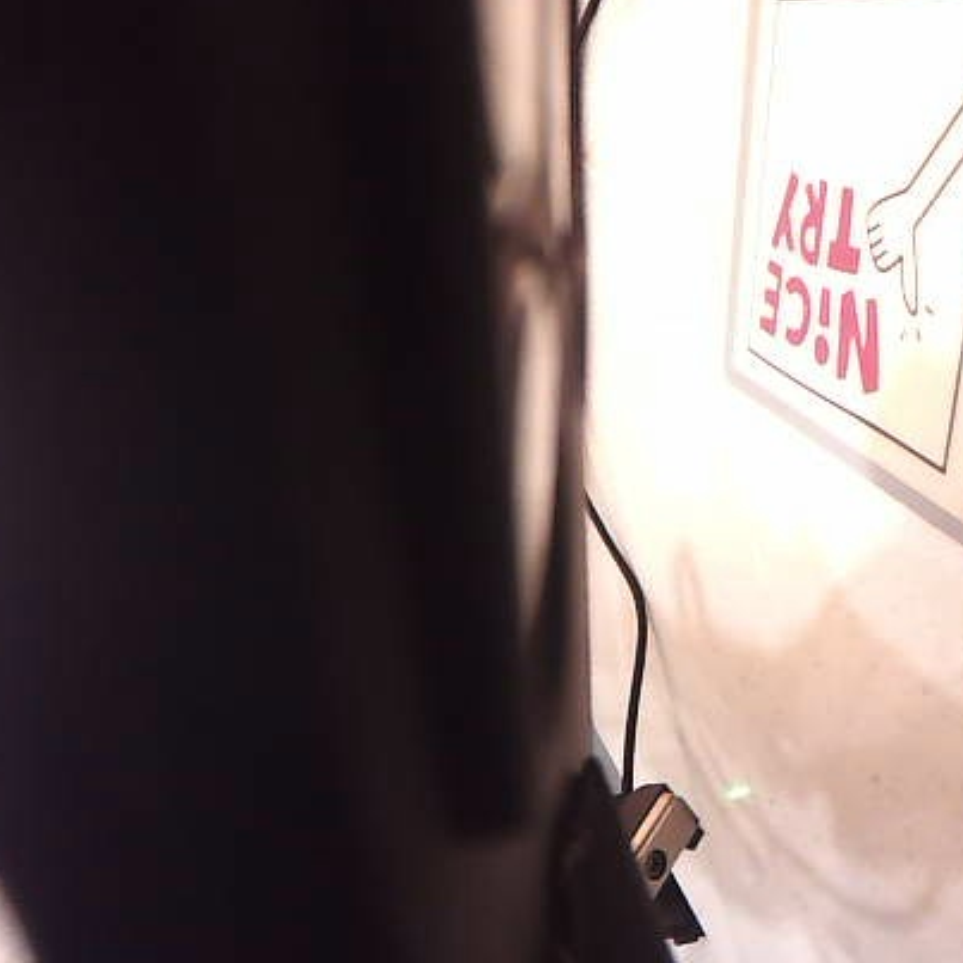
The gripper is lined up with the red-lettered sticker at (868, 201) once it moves 5 centimetres right and 1 centimetre up.
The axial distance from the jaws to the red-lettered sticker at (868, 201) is 12 centimetres.
